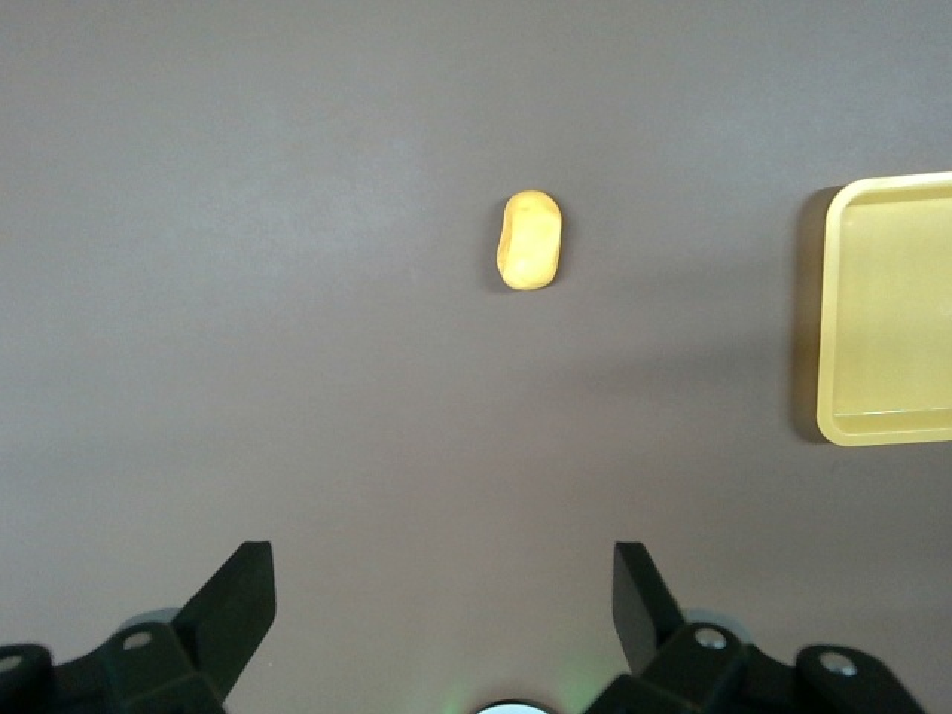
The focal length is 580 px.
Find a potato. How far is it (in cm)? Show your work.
Pixel: (528, 240)
Opposite edges: (524, 291), (536, 190)
Span in pixels = √((536 − 524)² + (291 − 190)²) = 102 px
Physical span ≈ 9.3 cm
Distance from the camera = focal length × physical span / span in pixels = 580 × 9.3 / 102 = 52.9 cm
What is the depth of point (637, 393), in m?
0.598
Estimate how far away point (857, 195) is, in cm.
53.5
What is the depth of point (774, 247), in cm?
56.3
